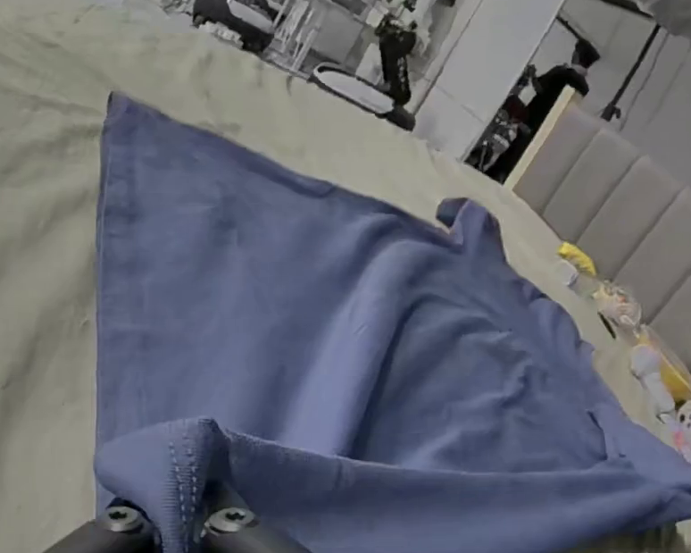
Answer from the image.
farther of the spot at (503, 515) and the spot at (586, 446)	the spot at (586, 446)
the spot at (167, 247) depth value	29.1 centimeters
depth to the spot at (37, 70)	40.2 centimeters
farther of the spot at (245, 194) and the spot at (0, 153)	the spot at (245, 194)
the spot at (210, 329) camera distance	25.8 centimeters
